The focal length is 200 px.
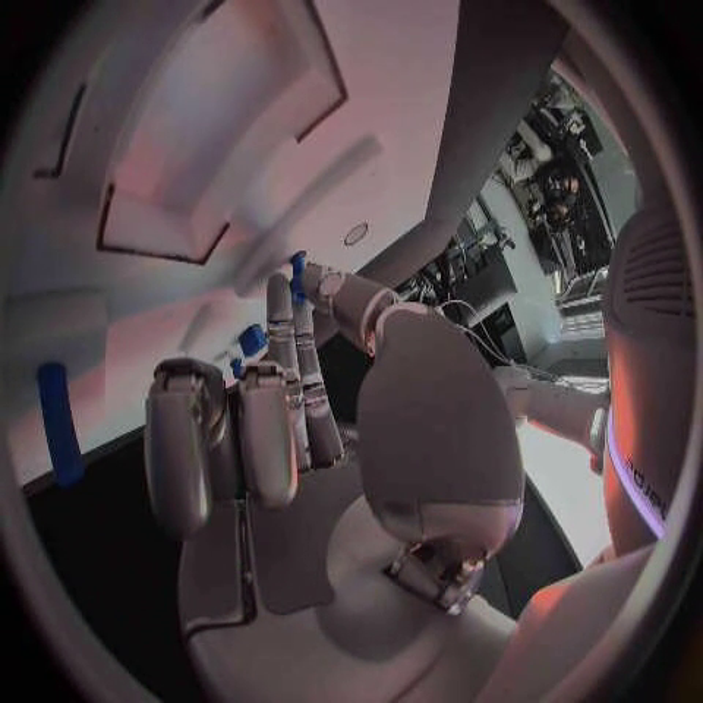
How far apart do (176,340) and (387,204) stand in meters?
0.179

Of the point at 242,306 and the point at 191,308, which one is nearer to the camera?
the point at 191,308

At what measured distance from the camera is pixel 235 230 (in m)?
0.075

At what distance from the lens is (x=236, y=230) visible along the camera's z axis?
76mm

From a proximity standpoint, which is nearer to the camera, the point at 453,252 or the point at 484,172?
the point at 484,172

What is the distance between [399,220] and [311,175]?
0.129 m

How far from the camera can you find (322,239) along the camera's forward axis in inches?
5.09

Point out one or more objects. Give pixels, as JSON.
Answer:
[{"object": "board", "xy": [397, 88]}, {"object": "blue bar", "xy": [59, 422]}]

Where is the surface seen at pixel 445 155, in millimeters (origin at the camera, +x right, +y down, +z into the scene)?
(82, -129, 119)

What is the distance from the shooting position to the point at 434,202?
0.631 ft

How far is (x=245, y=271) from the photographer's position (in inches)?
4.14

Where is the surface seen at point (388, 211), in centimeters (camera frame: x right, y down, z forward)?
(3.7, -9.6, 15.1)

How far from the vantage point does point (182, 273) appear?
0.070 m

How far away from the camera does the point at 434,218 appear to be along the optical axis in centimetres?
24.0

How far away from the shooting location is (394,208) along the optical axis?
0.501 feet

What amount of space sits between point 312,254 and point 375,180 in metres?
0.060

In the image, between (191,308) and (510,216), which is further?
(510,216)
